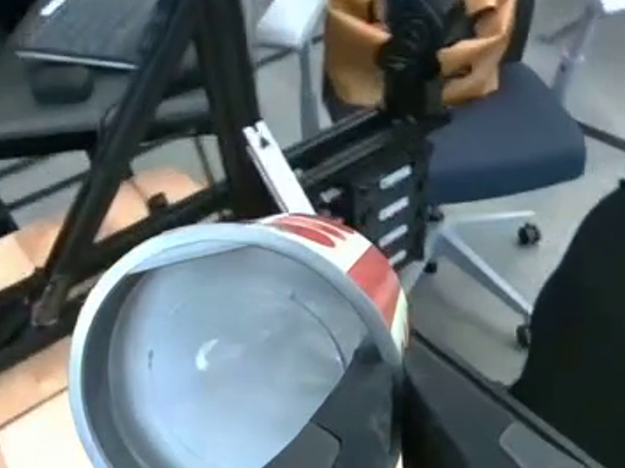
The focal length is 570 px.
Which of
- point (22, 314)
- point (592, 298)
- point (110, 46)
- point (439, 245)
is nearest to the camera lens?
point (22, 314)

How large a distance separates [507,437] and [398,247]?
2.200 feet

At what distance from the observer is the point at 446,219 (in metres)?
1.74

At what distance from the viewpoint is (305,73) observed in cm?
119.6

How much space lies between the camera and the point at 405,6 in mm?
605

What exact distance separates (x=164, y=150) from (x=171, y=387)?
2.050 feet

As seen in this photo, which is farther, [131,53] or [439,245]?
[439,245]

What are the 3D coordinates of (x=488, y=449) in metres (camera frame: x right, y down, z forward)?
(0.021, 0.025, 0.065)

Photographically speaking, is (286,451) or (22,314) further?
(22,314)

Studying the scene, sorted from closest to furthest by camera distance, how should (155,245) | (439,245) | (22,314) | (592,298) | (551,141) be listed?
(155,245)
(22,314)
(592,298)
(551,141)
(439,245)

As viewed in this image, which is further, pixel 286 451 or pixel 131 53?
pixel 131 53

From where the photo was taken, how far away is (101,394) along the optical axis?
12.1cm

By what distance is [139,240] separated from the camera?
1.778ft

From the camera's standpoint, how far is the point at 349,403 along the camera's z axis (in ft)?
0.26

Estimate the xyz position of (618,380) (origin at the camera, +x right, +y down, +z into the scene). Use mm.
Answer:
(321, 154, 572)

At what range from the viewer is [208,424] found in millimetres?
126

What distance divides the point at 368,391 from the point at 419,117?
0.62m

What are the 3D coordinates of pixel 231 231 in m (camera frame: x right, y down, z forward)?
(-0.015, 0.000, 0.105)

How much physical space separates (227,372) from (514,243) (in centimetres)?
173.5

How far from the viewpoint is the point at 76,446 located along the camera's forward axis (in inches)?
14.15

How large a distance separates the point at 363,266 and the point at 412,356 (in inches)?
0.79

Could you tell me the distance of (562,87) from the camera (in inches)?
55.75
